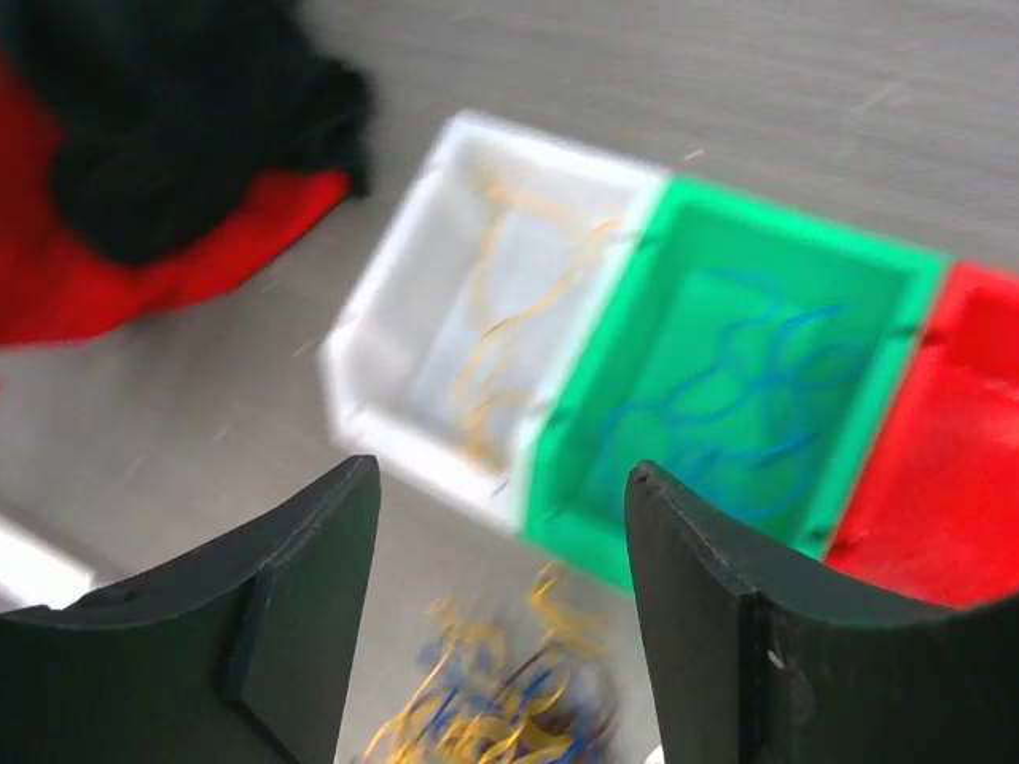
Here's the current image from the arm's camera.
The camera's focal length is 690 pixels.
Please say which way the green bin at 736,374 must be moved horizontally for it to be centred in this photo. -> Left.
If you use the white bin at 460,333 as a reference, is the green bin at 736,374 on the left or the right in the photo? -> Right.
